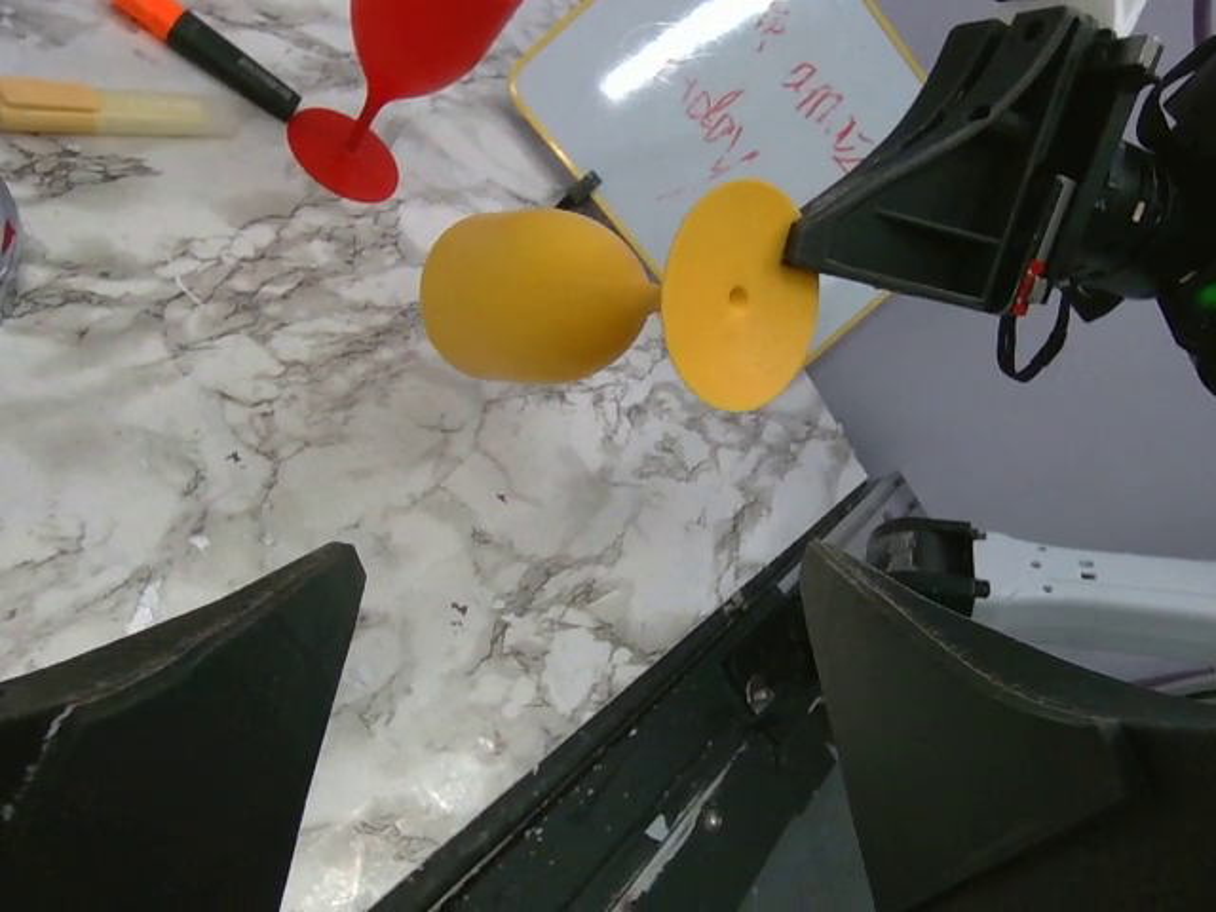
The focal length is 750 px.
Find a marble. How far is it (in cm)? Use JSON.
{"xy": [230, 399], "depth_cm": 37.0}
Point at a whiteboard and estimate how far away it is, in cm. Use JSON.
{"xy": [673, 99], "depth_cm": 61.6}
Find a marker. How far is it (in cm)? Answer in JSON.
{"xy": [217, 48], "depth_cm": 43.8}
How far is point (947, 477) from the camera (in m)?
0.797
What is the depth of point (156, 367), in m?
0.353
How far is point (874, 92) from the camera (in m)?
0.623
